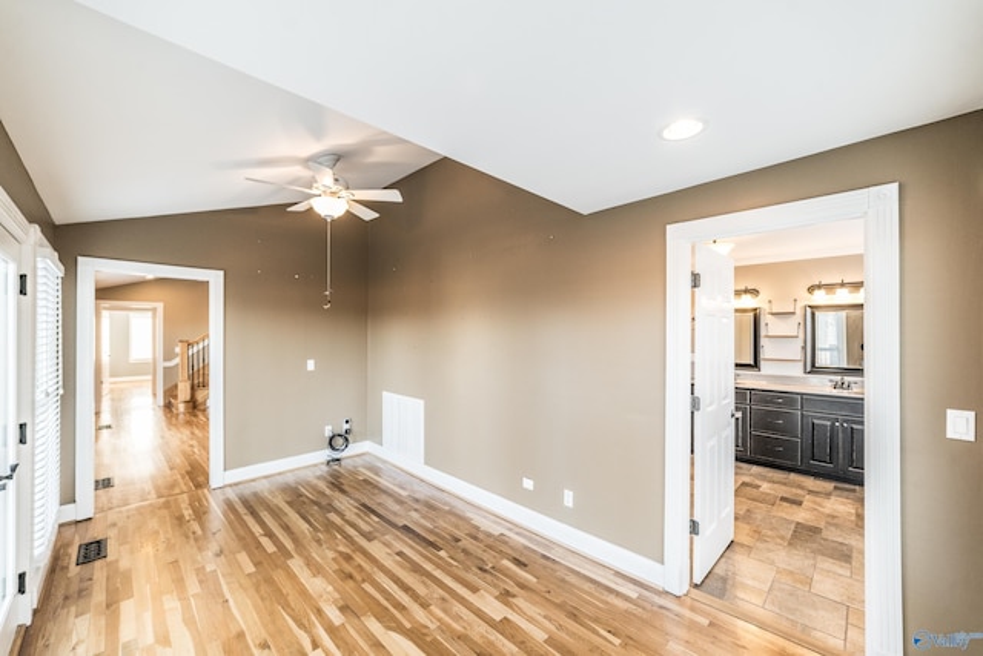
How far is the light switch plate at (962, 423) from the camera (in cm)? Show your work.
Opposite edges: (960, 409), (960, 441)
Physical size ≈ 12.6 cm
Size in the image = 441 − 409 = 32 px
Focal length ≈ 400 px
Depth = focal length × physical size ÷ size in the image = 400 × 12.6 ÷ 32 = 157.5 cm
